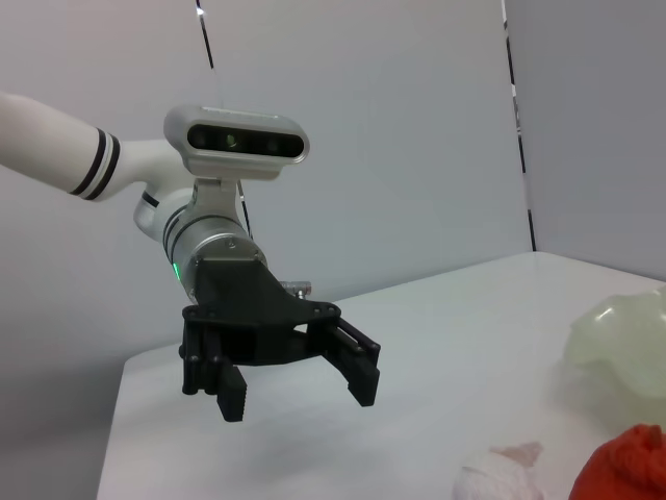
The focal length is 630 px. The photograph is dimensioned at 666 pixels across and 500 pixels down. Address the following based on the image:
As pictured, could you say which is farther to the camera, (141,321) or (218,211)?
(141,321)

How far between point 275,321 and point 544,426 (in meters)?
0.228

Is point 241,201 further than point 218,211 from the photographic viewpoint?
Yes

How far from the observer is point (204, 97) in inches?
30.98

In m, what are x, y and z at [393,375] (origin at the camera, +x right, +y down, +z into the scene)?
(0.050, 0.115, 0.583)

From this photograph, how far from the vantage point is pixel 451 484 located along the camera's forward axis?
1.317 ft

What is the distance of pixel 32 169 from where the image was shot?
450 millimetres

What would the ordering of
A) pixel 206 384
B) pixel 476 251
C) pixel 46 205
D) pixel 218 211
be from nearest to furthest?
pixel 206 384, pixel 218 211, pixel 46 205, pixel 476 251

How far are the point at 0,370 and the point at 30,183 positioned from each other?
0.235 meters

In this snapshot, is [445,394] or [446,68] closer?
[445,394]

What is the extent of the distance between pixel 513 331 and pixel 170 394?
0.352 meters

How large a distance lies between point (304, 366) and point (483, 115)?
0.447 meters

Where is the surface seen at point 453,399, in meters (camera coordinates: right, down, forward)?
(0.092, 0.121, 0.516)

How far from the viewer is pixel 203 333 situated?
1.067 ft

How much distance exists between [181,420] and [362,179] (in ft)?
1.356

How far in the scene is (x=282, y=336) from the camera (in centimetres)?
33.9

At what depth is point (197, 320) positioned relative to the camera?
1.062ft

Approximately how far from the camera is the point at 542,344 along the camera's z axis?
59.5 cm

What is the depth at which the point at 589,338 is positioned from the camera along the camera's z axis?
0.483 meters

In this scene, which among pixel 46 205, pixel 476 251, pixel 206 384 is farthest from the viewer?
pixel 476 251

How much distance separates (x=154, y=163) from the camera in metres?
0.489

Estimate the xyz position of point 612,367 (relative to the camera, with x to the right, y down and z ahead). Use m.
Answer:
(0.181, 0.077, 0.424)

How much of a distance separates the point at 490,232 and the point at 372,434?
1.642 ft
